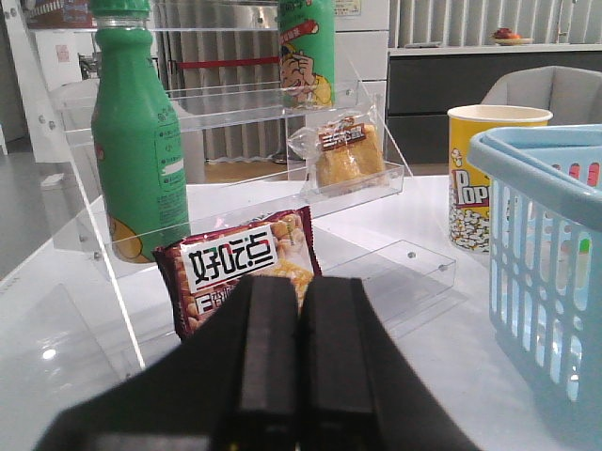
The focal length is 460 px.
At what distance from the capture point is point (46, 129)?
0.423m

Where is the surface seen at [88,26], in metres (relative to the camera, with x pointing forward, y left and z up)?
(0.447, 0.204, 0.171)

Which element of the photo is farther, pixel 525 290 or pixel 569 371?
pixel 525 290

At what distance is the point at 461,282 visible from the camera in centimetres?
53.7

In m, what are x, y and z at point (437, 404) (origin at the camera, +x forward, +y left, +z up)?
(0.074, -0.022, -0.032)

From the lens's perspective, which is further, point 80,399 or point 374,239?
point 374,239

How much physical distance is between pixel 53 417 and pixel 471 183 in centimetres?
49.7

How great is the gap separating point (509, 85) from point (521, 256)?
1515 mm

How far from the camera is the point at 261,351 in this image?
8.4cm

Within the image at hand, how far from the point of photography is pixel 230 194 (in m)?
0.852

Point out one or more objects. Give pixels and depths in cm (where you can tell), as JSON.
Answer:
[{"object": "popcorn cup", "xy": [470, 174]}, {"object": "green bottle", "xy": [141, 141], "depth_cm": 34.5}, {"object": "maroon-edged cracker packet", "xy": [240, 268], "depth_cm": 36.8}, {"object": "bread", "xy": [346, 150], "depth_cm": 50.3}]

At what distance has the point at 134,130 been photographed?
34.1cm

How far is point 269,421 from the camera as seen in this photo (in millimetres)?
71

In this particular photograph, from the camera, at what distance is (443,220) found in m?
0.715

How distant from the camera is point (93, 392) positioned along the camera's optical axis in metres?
0.382

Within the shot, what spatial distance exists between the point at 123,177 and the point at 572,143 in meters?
0.392

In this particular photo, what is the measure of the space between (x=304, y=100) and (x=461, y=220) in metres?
0.262

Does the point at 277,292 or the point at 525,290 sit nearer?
the point at 277,292
